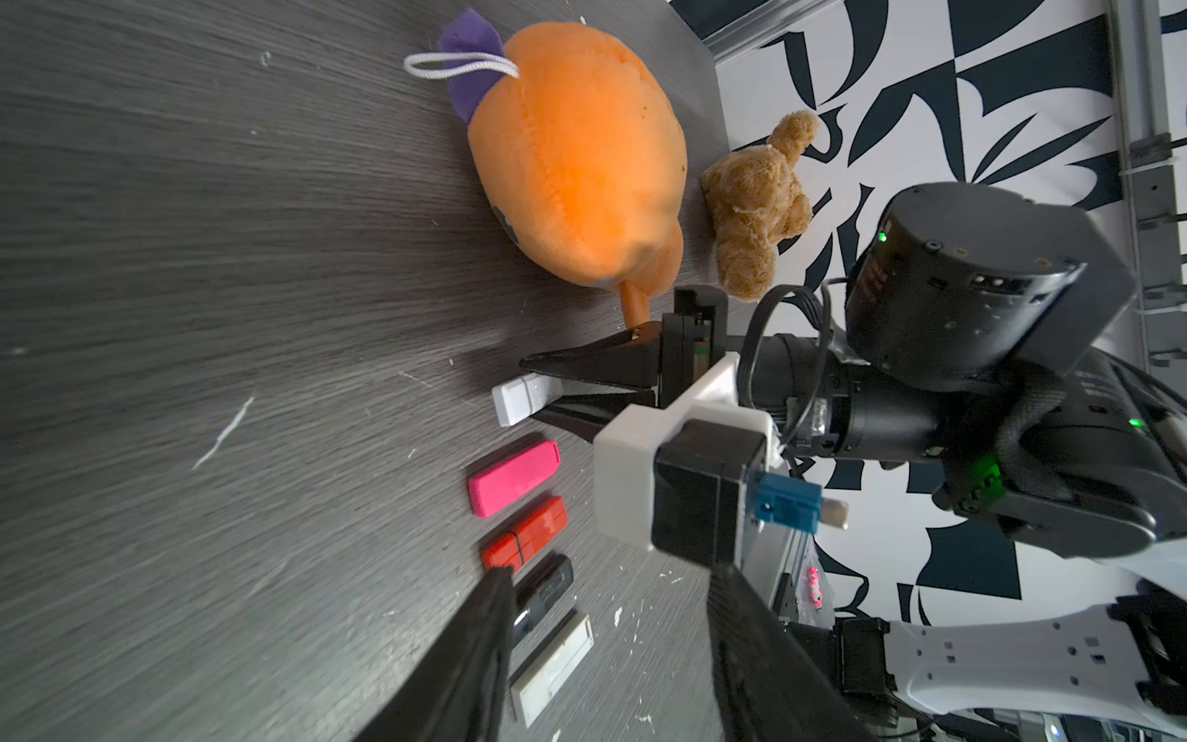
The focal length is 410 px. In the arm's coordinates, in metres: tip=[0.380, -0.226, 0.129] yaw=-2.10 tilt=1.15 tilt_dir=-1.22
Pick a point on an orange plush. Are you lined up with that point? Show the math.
Orange plush: at (578, 161)
Where the gripper would land if it went straight down: (366, 556)
Error right in the picture ≈ 0.021 m
Error up in the picture ≈ 0.143 m
Picture right, in the arm's axes = (cos(yaw), sin(yaw)) = (cos(-2.10), sin(-2.10)) = (-0.505, -0.863)
Picture up, in the arm's axes = (-sin(yaw), cos(yaw)) = (0.863, -0.505)
Move = error right × picture right + error up × picture up = 0.021 × (-0.505, -0.863) + 0.143 × (0.863, -0.505) = (0.113, -0.090) m
Target = tip + move = (0.380, -0.226) + (0.113, -0.090) = (0.493, -0.316) m
Distance to move = √(0.113² + (-0.090)²) = 0.144 m
Lined up (within 0.02 m)? 0.144 ≥ 0.02, so no
